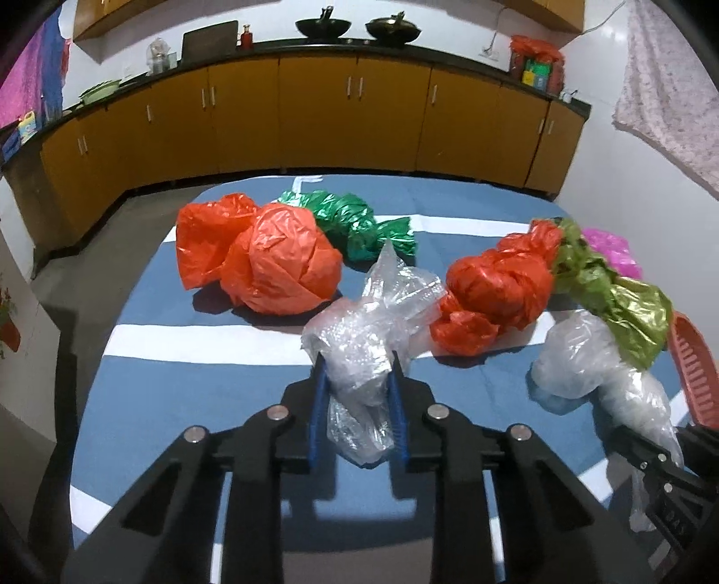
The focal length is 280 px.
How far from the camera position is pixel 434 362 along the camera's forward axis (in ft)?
0.513

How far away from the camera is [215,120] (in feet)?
3.589

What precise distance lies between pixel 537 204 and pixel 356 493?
43.1 cm

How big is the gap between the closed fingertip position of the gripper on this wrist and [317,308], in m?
0.059

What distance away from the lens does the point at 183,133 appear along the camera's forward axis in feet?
3.602

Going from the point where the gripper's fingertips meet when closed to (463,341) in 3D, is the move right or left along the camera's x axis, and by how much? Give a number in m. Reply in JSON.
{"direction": "right", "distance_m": 0.060}

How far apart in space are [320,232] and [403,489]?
5.50 inches

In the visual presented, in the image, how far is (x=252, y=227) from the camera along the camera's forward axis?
0.137 meters

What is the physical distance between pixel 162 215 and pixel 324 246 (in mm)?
1499

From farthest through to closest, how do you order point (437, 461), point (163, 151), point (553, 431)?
point (163, 151) > point (553, 431) > point (437, 461)

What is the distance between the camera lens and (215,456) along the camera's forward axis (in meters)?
0.061

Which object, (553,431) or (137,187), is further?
(137,187)

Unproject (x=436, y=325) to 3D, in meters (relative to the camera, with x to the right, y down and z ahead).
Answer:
(0.045, 0.018, 0.152)

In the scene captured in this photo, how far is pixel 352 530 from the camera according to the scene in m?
0.090

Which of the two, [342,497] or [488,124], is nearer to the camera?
[342,497]

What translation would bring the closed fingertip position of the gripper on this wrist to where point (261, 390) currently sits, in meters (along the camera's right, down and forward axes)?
(-0.052, 0.018, 0.007)

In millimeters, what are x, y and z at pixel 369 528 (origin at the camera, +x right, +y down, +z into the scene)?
(5, 106, 91)

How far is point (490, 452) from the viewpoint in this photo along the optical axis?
6.4 centimetres

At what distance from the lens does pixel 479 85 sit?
104.5cm

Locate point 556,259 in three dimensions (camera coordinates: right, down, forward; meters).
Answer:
(0.150, -0.026, 0.168)

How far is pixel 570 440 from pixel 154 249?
1.385 meters

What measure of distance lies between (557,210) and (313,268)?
1.353ft

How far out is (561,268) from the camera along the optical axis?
0.169 metres

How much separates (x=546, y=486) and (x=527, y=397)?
4.33 inches

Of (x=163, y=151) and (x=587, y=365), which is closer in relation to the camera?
(x=587, y=365)

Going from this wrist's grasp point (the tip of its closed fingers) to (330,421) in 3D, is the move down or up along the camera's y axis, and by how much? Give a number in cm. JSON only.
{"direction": "down", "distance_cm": 2.2}

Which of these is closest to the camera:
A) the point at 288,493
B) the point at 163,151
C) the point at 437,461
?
the point at 437,461
